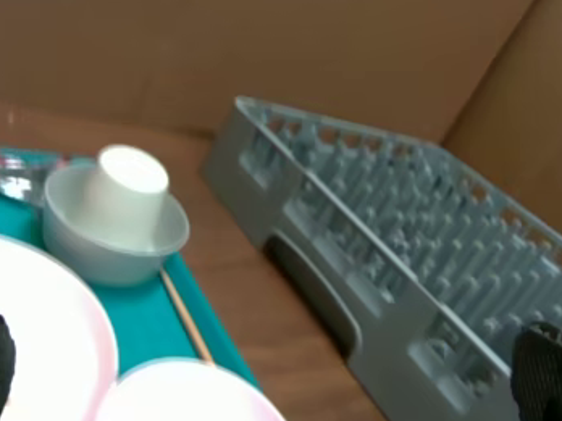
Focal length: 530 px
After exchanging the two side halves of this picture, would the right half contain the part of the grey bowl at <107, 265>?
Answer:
Yes.
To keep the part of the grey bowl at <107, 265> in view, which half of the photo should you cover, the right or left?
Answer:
Right.
